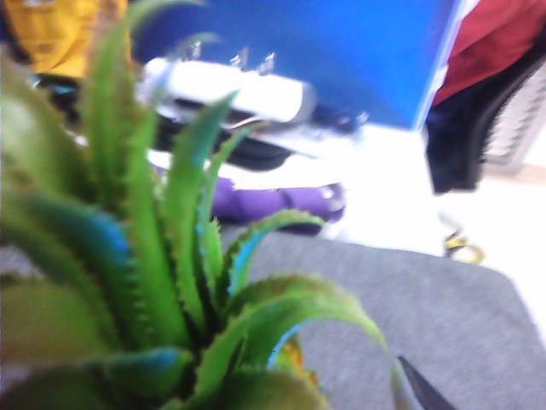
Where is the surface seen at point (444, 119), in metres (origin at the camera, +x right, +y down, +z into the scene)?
(0.454, -0.241, 1.078)

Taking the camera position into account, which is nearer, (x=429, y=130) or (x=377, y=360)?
(x=377, y=360)

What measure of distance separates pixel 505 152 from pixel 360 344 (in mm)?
1758

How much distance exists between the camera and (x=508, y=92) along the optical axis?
95.3 cm

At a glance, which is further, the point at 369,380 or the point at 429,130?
the point at 429,130

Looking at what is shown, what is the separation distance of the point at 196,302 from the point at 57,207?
0.03 m

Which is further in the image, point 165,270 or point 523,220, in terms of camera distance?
point 523,220

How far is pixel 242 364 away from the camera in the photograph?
0.291ft

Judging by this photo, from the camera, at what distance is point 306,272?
1.029ft

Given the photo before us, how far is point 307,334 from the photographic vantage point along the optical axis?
0.894 ft

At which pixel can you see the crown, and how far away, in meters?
(171, 283), 0.080 meters

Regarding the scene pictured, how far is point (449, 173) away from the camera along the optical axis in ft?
3.83

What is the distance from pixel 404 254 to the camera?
0.35m

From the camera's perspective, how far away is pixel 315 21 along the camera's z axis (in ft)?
1.84

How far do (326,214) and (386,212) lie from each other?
0.283ft

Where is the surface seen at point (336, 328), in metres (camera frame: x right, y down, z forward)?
(0.041, 0.088, 0.279)

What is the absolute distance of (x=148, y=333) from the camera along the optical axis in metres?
0.08

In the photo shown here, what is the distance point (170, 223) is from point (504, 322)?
313mm
